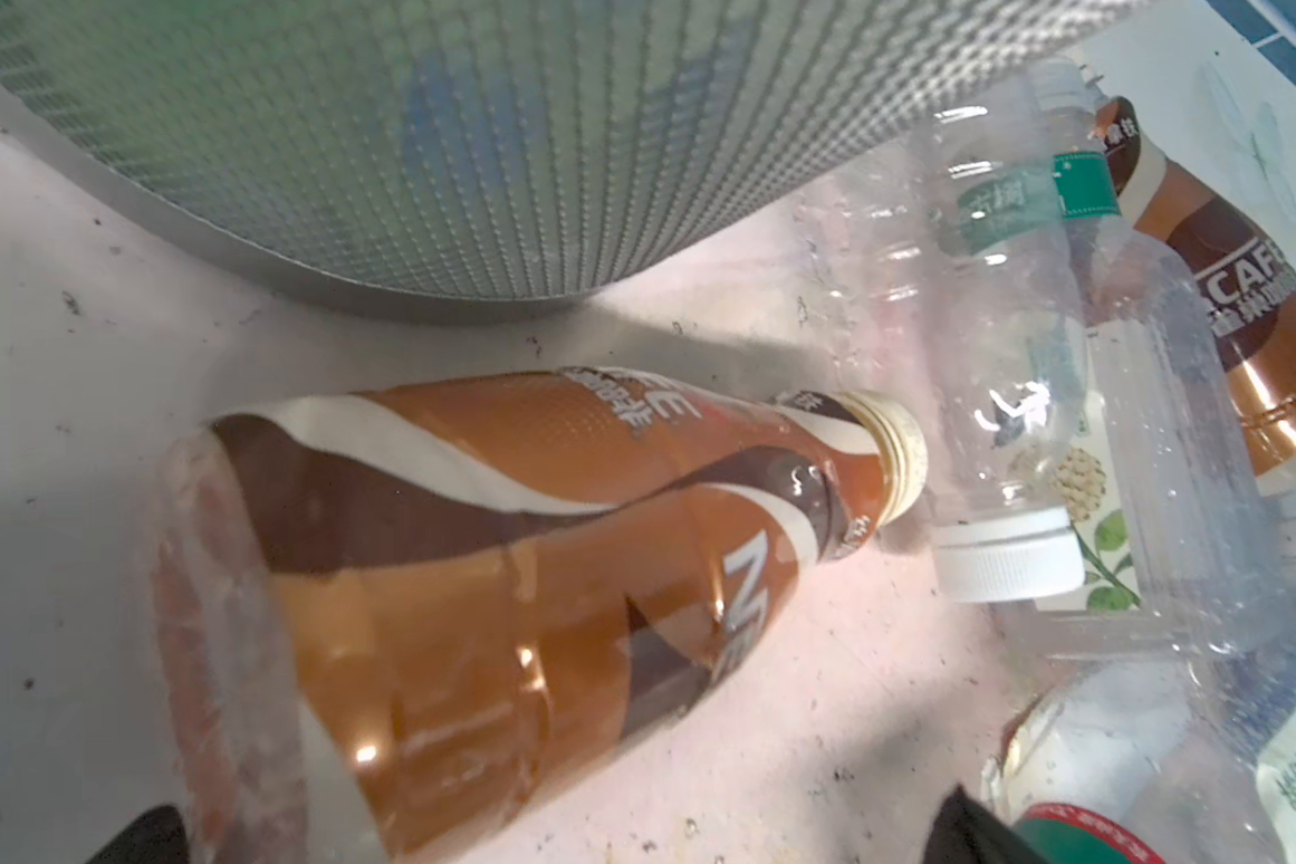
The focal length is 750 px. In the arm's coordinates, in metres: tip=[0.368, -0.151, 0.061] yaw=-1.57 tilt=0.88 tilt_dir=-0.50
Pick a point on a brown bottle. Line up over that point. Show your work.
Brown bottle: at (467, 573)
Where the gripper would land: (404, 774)
Gap right in the image ≈ -0.017 m (measured in the arm's xy plane; from this camera angle, the point appears right of the landing spot)
Gap up in the image ≈ 0.029 m
Image right, in the arm's axes = (cos(yaw), sin(yaw)) = (cos(-1.57), sin(-1.57)) = (0.001, -1.000)
Image up, in the arm's axes = (-sin(yaw), cos(yaw)) = (1.000, 0.001)
Move = gap right * image right + gap up * image up = -0.017 * (0.001, -1.000) + 0.029 * (1.000, 0.001) = (0.029, 0.017) m
Goal = tip + move = (0.368, -0.151) + (0.029, 0.017) = (0.397, -0.134) m
Distance to move = sqrt(0.029^2 + 0.017^2) = 0.034 m
Lined up before the move (within 0.02 m)? 0.034 >= 0.02, so no
